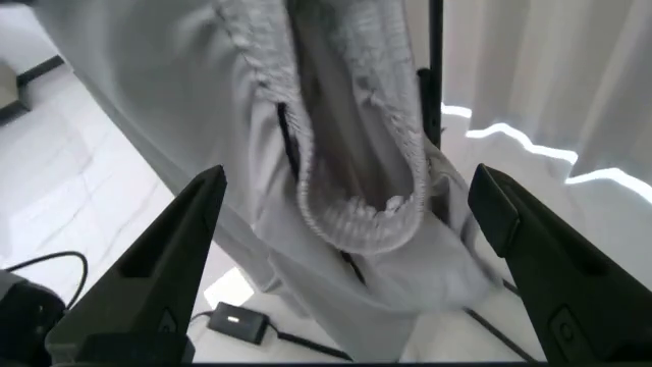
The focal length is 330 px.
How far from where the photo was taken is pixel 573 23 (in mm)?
931

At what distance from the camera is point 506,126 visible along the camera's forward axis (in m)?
1.347

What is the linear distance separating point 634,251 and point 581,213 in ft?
0.557

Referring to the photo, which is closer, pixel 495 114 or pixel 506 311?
pixel 506 311

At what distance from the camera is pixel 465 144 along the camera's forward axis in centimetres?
139.8

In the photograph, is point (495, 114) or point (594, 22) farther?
point (495, 114)

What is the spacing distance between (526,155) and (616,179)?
0.288m

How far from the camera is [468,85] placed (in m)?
1.338

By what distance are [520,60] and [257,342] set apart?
130.3 centimetres

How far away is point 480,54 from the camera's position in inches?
46.84

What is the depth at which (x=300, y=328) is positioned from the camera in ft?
3.538

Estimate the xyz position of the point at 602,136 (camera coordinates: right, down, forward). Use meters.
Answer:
(0.897, -0.148, 1.052)

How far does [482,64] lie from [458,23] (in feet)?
0.564

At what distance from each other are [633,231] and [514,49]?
69.7 cm

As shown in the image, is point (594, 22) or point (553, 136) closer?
point (594, 22)

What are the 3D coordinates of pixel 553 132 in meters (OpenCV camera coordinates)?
(0.841, -0.184, 1.201)

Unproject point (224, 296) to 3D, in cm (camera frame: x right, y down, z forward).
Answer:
(-36.9, 41.9, 120.2)

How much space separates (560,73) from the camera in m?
1.050

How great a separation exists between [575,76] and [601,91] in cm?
8.4

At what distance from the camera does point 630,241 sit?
1014mm

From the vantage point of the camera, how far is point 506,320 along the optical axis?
3.203 feet
